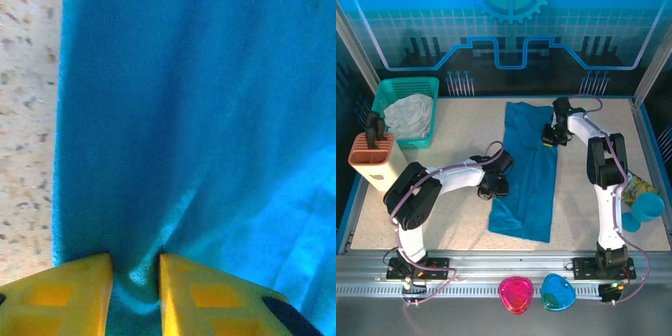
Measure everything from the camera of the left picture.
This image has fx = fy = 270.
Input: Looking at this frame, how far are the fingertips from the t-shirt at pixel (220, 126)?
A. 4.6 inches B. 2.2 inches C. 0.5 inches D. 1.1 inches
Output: B.
